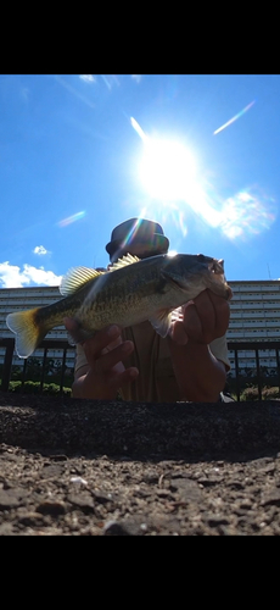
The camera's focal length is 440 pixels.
When you look at this picture and think about how far things are from the camera, which would you say is nearer, the spot at (x=192, y=317) or the shirt at pixel (x=154, y=365)?
Answer: The spot at (x=192, y=317).
When you look at this picture and think about how far things are from the camera, which would you say is nearer, the spot at (x=90, y=301) or the spot at (x=157, y=359)?
Answer: The spot at (x=90, y=301).
When you look at this picture and think about how far things are from the camera, which would you say is nearer, the spot at (x=191, y=361) or the cap at pixel (x=138, y=237)?
Answer: The spot at (x=191, y=361).
How long would a straight line from the spot at (x=157, y=359) to the cap at pixel (x=138, y=237) be?
Answer: 1.6 feet.
need distance the spot at (x=192, y=317) to the shirt at pixel (x=154, y=365)
Answer: 1.5 feet.
